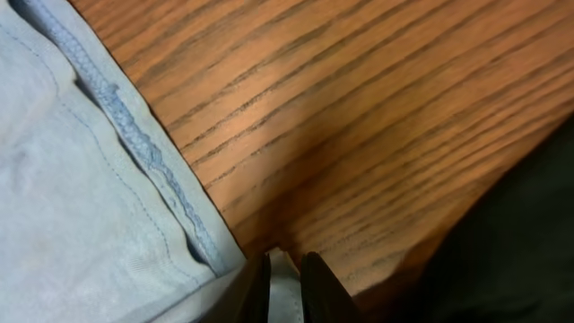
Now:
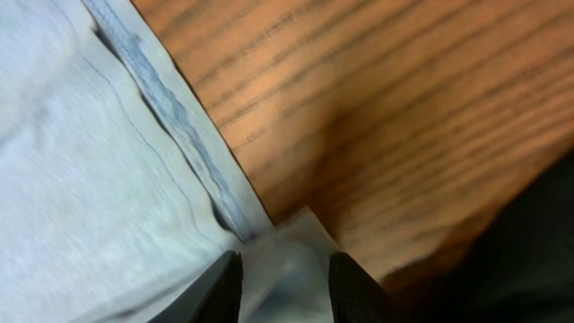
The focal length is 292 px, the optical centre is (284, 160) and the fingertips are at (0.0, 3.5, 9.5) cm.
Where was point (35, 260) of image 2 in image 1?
[7, 301]
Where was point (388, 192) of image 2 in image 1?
[347, 222]
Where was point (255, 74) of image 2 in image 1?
[224, 117]
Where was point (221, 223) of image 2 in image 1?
[195, 257]
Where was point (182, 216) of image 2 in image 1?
[158, 251]
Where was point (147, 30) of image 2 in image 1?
[125, 79]
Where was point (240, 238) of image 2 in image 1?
[214, 270]
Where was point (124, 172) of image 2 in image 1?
[101, 210]
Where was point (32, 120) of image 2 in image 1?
[11, 163]
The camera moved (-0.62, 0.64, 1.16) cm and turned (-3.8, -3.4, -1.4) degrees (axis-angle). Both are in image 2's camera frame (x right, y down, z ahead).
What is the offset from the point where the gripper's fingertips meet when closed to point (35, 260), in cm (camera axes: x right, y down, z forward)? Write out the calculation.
In image 1: (7, 301)
Lens distortion: small
Corrected for the turn = (7, 301) rotated by (3.8, 3.4, 1.4) degrees = (42, 265)
Shift in x = 42 − 35 = 7 px, too small to triangulate
Estimated depth ≈ 13.2 cm
Right of the camera ≈ -11.4 cm
Down from the camera ≈ 4.6 cm
From the fingertips = (right, down, depth) − fingertips = (-11.4, 4.6, 13.2) − (0.0, 3.5, 9.5) = (-11.4, 1.1, 3.7) cm
Between the fingers? no
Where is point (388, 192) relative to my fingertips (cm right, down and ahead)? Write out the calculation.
In image 1: (347, 222)
Lens distortion: small
Corrected for the turn = (347, 222) rotated by (3.8, 3.4, 1.4) degrees = (363, 204)
Shift in x = 363 − 388 = -25 px
Pixels from centre = 363 − 284 = 79 px
Depth = (focal length × move right − pixels from centre × move ahead) / shift = (292 × (-0.62) − 79 × 1.16) / (-25) = (-181.04 − 91.64) / (-25) = -272.68 / (-25) = 10.9 cm
Right of the camera = (x − centre x) × depth / focal length = (388 − 284) × 10.9 / 292 = 3.9 cm
Down from the camera = (y − centre y) × depth / focal length = (192 − 160) × 10.9 / 292 = 1.2 cm
From the fingertips = (right, down, depth) − fingertips = (3.9, 1.2, 10.9) − (0.0, 3.5, 9.5) = (3.9, -2.3, 1.4) cm
Between the fingers? no
